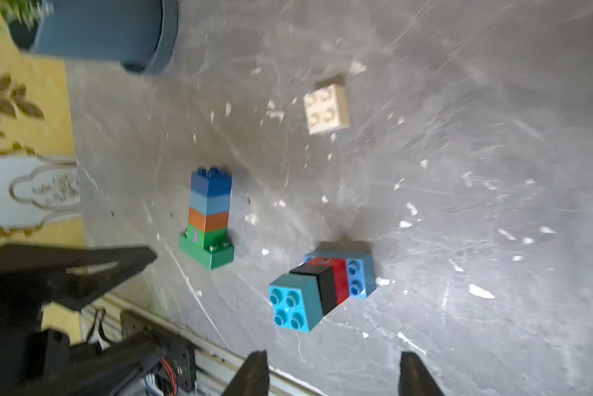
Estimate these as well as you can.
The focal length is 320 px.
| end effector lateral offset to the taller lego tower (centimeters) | 13.6 left |
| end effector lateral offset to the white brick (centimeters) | 0.2 left |
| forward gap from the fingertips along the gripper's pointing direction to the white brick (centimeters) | 20.7 |
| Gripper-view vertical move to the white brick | up |
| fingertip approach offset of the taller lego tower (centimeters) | 24.4 |
